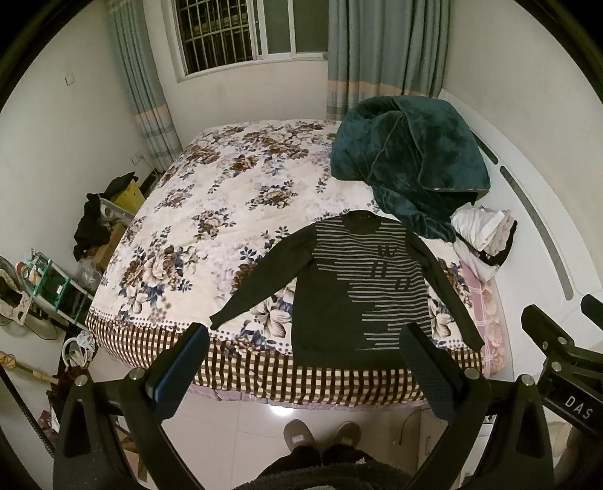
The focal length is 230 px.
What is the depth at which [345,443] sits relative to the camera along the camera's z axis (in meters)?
0.758

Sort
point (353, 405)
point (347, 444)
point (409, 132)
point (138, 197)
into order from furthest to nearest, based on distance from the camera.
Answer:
point (138, 197) > point (409, 132) > point (347, 444) > point (353, 405)

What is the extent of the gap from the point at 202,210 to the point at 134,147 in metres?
1.622

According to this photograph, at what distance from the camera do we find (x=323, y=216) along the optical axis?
3.175 feet

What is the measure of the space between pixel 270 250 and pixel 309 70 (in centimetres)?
151.0

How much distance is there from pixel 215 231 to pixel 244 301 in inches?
14.33

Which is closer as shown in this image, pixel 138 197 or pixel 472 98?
pixel 472 98

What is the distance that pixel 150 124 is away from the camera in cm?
153.7

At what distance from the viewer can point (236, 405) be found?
0.926m

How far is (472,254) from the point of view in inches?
30.99

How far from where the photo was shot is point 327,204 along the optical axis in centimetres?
101.0

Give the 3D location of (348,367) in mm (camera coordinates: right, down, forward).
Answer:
(130, 324, 614)

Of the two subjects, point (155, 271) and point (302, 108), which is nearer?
point (155, 271)

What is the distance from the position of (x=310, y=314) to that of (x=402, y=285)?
0.340 m

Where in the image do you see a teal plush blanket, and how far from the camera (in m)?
(411,162), 0.949 m

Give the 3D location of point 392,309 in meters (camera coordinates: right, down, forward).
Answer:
(0.292, 0.174, 0.715)

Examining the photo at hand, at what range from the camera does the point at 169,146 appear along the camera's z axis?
1774mm

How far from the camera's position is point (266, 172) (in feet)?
3.781
